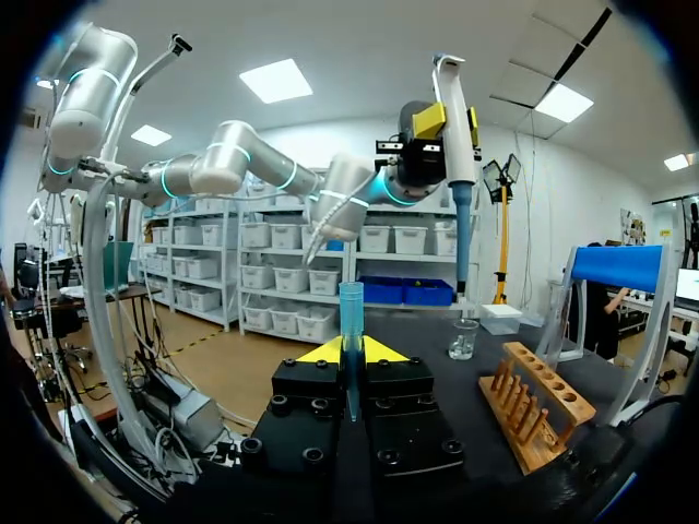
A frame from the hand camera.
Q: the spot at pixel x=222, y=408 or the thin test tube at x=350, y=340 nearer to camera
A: the thin test tube at x=350, y=340
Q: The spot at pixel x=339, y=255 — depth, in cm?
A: 202.5 cm
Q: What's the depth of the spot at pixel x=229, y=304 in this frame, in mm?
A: 2390 mm
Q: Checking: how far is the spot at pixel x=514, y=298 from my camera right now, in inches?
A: 84.5 in
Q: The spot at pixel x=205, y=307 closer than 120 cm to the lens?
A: no
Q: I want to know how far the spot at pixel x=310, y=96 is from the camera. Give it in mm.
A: 2091 mm
